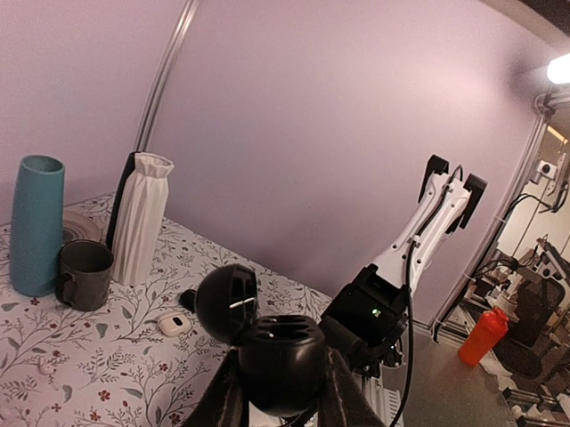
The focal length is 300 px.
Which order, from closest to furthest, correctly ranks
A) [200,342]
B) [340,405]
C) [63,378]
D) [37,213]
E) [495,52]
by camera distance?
[340,405]
[63,378]
[37,213]
[200,342]
[495,52]

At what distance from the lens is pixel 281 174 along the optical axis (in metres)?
0.79

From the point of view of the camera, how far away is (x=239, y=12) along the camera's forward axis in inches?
28.41

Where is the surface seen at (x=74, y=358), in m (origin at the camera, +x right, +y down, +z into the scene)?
(-0.285, 0.206, 0.315)

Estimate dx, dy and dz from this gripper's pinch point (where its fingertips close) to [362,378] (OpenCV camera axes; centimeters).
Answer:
(15.5, 27.5, 41.7)

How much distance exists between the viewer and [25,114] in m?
0.43

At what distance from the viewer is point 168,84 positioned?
809 mm

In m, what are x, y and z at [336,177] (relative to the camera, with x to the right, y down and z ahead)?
(0.138, -0.081, 0.760)

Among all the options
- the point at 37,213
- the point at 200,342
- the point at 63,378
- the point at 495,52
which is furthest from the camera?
the point at 495,52

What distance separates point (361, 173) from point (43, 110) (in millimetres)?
750

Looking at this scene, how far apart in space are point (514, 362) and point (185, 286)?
2120 millimetres

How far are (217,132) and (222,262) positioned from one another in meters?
0.35

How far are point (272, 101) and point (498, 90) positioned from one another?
0.61 m

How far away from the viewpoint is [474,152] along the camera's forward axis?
66.2 centimetres

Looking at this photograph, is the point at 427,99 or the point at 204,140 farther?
the point at 204,140

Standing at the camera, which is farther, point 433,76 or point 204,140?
point 204,140

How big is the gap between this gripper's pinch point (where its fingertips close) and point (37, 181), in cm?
40.0

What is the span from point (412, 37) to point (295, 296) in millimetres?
719

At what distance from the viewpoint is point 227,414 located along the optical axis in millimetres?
63

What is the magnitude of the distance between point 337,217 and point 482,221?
401 millimetres

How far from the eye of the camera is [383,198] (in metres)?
0.74

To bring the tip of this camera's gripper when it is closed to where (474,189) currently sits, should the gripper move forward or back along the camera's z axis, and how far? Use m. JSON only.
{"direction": "forward", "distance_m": 0.263}

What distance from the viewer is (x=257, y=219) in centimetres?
83.0

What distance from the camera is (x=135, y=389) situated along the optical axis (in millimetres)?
324

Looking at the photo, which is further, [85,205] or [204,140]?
[204,140]

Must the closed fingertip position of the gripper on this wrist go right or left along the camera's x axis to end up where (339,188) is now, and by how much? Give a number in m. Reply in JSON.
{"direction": "right", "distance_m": 0.147}

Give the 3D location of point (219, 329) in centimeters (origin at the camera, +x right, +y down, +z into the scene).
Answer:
(-1.7, 3.2, 7.6)
